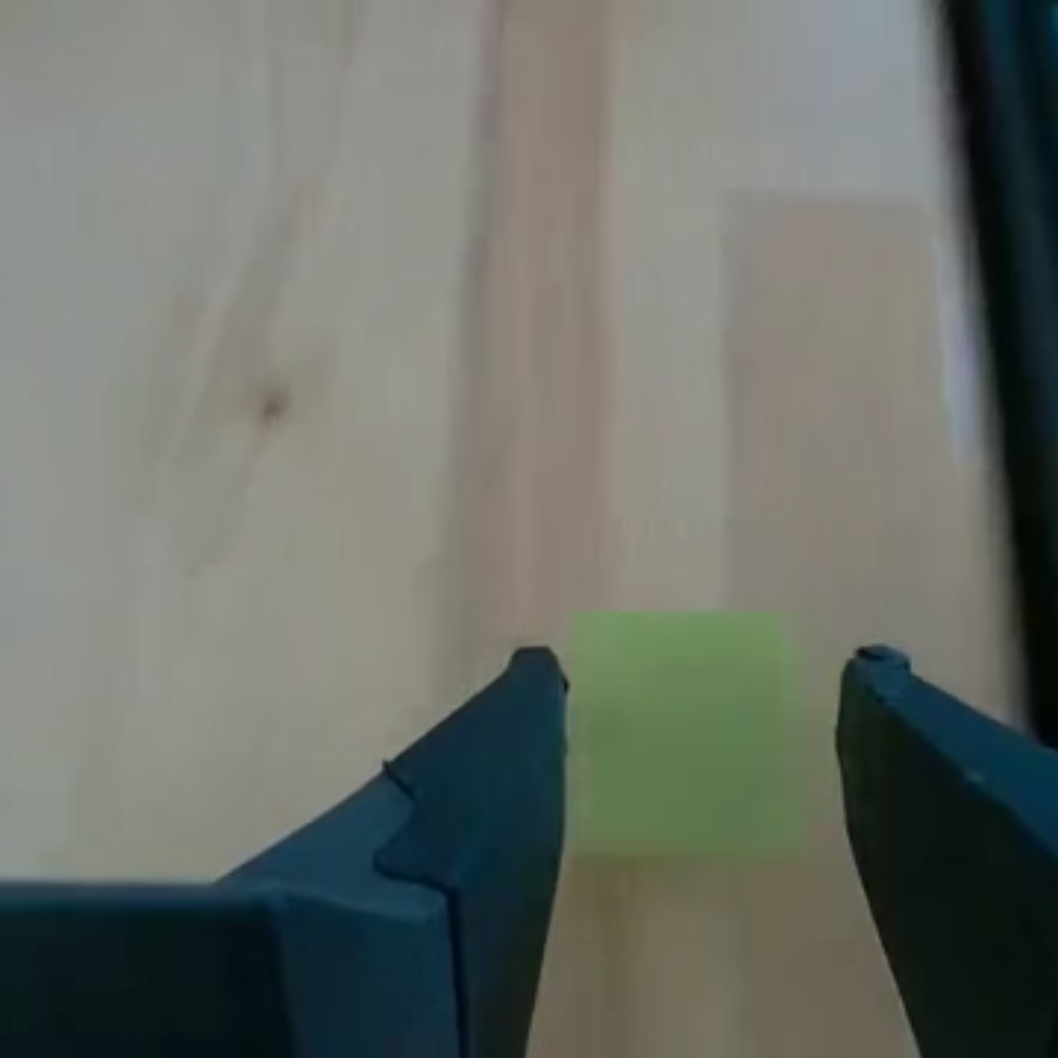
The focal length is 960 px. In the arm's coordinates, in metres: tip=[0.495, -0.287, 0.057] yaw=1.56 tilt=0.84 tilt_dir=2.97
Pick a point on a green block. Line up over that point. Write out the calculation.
Green block: at (683, 700)
Spot straight below the gripper: (666, 733)
Offset right in the picture ≈ 0.002 m
Offset up in the picture ≈ 0.004 m
Picture right, in the arm's axes = (cos(yaw), sin(yaw)) = (cos(1.56), sin(1.56)) = (0.011, 1.000)
Picture up, in the arm's axes = (-sin(yaw), cos(yaw)) = (-1.000, 0.011)
Move = offset right · picture right + offset up · picture up = 0.002 · (0.011, 1.000) + 0.004 · (-1.000, 0.011) = (-0.004, 0.002) m
New position = tip + move = (0.495, -0.287) + (-0.004, 0.002) = (0.491, -0.285) m
Length of the move = √((-0.004)² + 0.002²) = 0.004 m
Lined up to begin with (within 0.02 m)? 0.004 < 0.02, so yes
